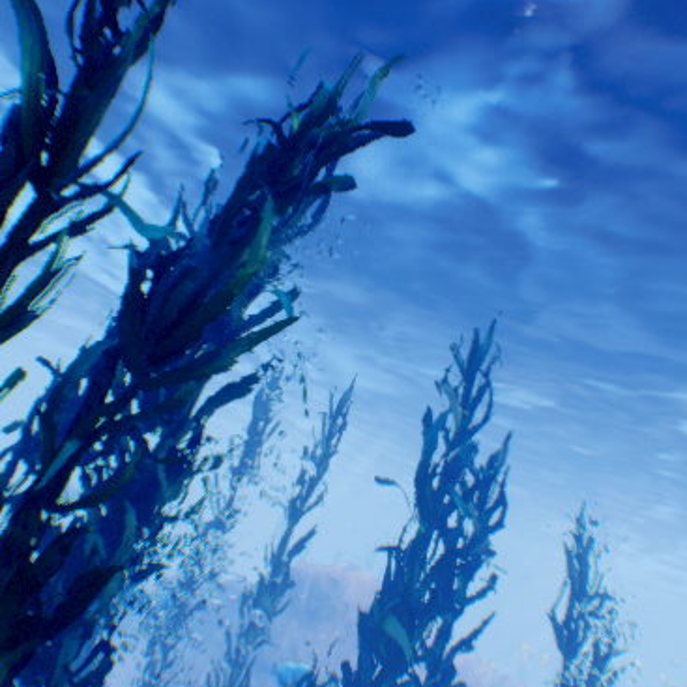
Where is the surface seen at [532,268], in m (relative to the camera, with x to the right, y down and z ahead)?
(4.19, -1.67, 12.98)

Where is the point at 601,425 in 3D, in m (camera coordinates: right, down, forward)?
(8.99, 2.83, 20.43)

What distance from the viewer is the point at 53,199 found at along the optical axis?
2273mm

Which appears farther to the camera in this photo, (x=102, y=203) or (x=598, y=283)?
(x=102, y=203)

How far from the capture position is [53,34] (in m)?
11.7

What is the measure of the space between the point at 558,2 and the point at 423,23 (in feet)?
6.16

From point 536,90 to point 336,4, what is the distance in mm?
3174

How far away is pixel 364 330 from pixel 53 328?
29.2 meters

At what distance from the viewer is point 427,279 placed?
50.1ft

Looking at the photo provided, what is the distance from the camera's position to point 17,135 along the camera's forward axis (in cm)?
241

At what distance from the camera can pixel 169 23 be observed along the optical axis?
10192 mm

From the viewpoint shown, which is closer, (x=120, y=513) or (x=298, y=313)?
(x=120, y=513)

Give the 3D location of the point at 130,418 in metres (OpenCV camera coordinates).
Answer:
(-1.07, 0.37, 3.10)

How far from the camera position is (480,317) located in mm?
16136

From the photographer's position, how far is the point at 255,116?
460 inches

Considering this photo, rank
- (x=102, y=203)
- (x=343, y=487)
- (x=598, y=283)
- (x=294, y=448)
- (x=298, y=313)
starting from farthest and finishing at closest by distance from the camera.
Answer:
(x=343, y=487), (x=294, y=448), (x=298, y=313), (x=102, y=203), (x=598, y=283)

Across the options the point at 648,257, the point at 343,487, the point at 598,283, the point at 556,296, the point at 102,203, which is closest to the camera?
the point at 648,257

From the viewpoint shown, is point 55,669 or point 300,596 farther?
point 300,596

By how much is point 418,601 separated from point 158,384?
18.2ft

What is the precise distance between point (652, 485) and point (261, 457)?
52140 millimetres

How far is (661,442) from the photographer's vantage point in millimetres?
19817

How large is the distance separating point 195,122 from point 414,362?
11.7m

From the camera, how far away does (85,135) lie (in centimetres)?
247
